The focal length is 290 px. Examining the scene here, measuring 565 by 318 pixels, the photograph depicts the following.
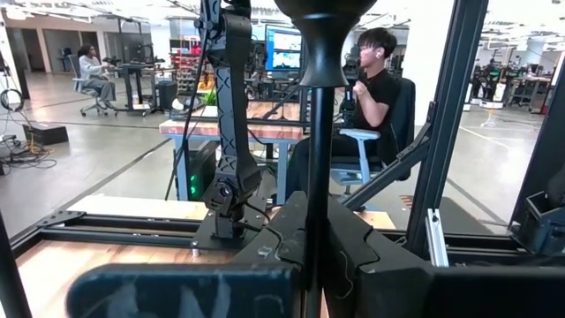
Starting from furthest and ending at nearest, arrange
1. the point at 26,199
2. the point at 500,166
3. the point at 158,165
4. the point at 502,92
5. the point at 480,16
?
the point at 502,92
the point at 500,166
the point at 158,165
the point at 26,199
the point at 480,16

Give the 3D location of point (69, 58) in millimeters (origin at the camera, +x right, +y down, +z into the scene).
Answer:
(-3660, -1748, 4805)

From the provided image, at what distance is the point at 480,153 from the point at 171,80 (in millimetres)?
5084

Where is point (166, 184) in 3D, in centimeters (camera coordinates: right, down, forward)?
(-116.4, 22.3, 281.3)

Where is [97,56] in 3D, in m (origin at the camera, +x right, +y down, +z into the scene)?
(-3.181, -1.795, 4.814)

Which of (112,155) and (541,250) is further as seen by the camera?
(112,155)

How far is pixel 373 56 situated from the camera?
1786 mm

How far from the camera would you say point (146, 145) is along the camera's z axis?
3882 millimetres

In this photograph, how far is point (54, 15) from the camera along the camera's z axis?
452.4 centimetres

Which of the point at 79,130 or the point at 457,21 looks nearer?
the point at 457,21

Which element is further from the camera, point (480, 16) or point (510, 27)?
point (510, 27)

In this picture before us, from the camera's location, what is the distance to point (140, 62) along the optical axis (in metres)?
4.801

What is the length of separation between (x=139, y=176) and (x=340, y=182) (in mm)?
2111

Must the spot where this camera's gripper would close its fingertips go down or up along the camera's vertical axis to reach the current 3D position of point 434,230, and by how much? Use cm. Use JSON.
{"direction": "down", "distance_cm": 10.2}

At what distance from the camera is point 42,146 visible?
364.5 cm

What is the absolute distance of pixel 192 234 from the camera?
57.3cm

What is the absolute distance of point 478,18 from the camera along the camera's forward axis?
39.0 centimetres

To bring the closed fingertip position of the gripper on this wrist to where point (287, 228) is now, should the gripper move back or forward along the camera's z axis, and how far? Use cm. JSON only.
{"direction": "back", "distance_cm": 3.4}

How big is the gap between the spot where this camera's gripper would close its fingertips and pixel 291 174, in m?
1.977

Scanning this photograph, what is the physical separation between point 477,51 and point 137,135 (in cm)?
463.1

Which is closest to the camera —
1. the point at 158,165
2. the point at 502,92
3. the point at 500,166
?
the point at 158,165

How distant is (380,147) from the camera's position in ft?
6.141

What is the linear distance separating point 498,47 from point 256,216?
6.041 meters

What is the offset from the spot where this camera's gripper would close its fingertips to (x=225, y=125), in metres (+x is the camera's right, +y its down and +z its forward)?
(-0.111, -0.080, 0.380)

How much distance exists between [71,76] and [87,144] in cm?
237.8

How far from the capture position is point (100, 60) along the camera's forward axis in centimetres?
483.5

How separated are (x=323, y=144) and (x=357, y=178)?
201.7 centimetres
